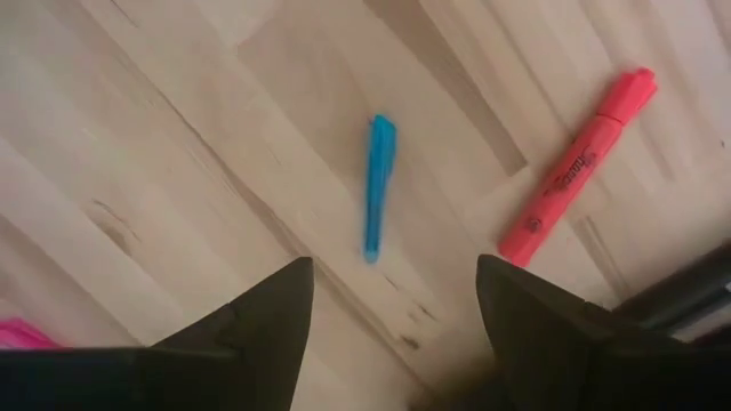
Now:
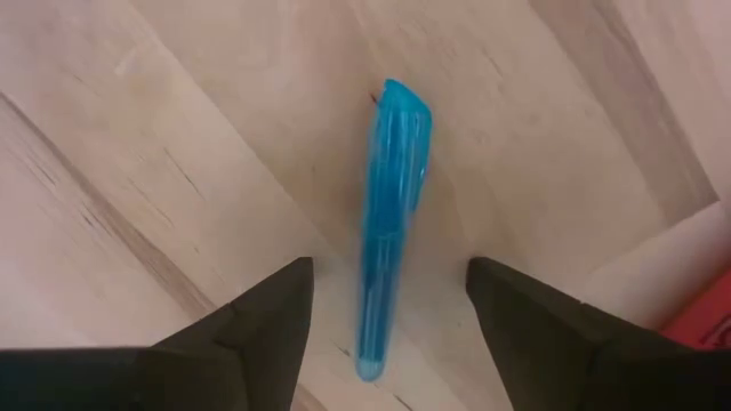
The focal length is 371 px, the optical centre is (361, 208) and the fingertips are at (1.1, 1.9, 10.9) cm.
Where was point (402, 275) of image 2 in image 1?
[386, 207]
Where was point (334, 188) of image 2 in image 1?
[351, 164]
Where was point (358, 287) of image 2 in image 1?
[363, 211]
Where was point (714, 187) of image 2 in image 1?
[525, 157]
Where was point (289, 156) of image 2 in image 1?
[330, 149]
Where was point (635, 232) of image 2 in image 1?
[494, 179]
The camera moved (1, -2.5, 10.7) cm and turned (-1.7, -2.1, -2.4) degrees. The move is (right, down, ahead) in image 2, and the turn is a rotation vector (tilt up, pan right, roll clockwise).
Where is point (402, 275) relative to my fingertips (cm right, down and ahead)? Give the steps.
Same point in image 1: (386, 207)
Lens distortion: small
Corrected for the turn = (386, 207) rotated by (1.7, 2.1, 2.4) degrees = (400, 197)
Disparity in y = 197 - 275 = -78 px
Pixels from centre = 197 - 208 = -11 px
Depth = (focal length * move down - pixels from centre * move ahead) / disparity = (371 * (-2.5) - (-11) * 10.7) / (-78) = (-927.5 - (-117.7)) / (-78) = -809.8 / (-78) = 10.4 cm
Right of the camera = (x - centre x) * depth / focal length = (402 - 361) * 10.4 / 371 = 1.1 cm
Down from the camera = (y - centre y) * depth / focal length = (275 - 208) * 10.4 / 371 = 1.9 cm
Offset = (right, down, depth) - fingertips = (1.1, 1.9, 10.4) - (1.1, 1.9, 10.9) = (0.0, 0.0, -0.5) cm
Is that point where the fingertips would close? yes
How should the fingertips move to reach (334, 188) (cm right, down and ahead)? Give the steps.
Same point in image 1: (351, 164)
Lens distortion: small
Corrected for the turn = (351, 164) rotated by (1.7, 2.1, 2.4) degrees = (367, 153)
Disparity in y = 153 - 188 = -35 px
Pixels from centre = 153 - 208 = -55 px
Depth = (focal length * move down - pixels from centre * move ahead) / disparity = (371 * (-2.5) - (-55) * 10.7) / (-35) = (-927.5 - (-588.5)) / (-35) = -339 / (-35) = 9.7 cm
Right of the camera = (x - centre x) * depth / focal length = (334 - 361) * 9.7 / 371 = -0.7 cm
Down from the camera = (y - centre y) * depth / focal length = (188 - 208) * 9.7 / 371 = -0.5 cm
Offset = (right, down, depth) - fingertips = (-0.7, -0.5, 9.7) - (1.1, 1.9, 10.9) = (-1.8, -2.4, -1.2) cm
Is that point where the fingertips would close? no
